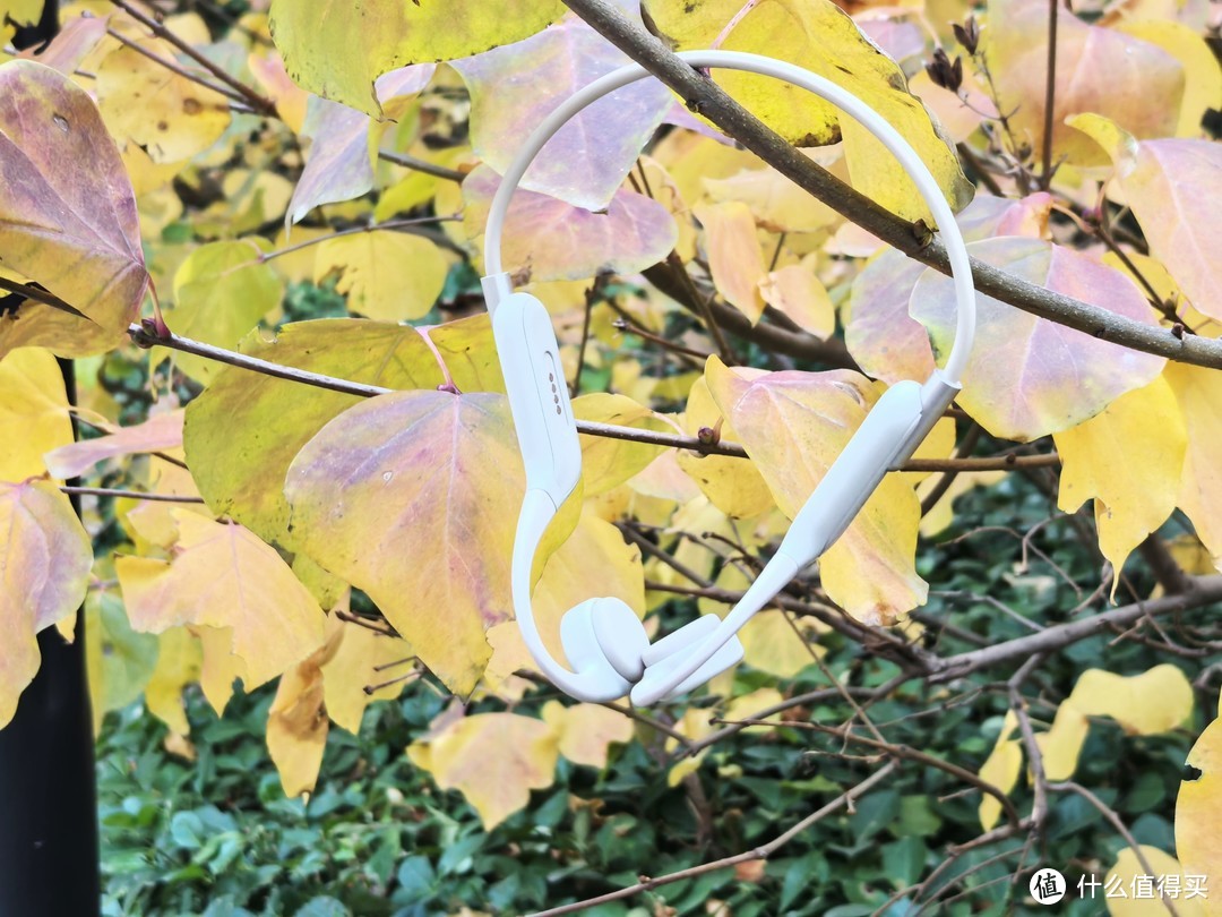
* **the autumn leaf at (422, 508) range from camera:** 43 centimetres.
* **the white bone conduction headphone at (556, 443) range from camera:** 40 centimetres.
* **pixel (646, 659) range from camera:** 38 centimetres.
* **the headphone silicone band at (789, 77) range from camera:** 38 centimetres.
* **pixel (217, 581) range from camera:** 62 centimetres.
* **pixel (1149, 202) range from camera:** 51 centimetres.
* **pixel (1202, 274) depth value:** 49 centimetres.
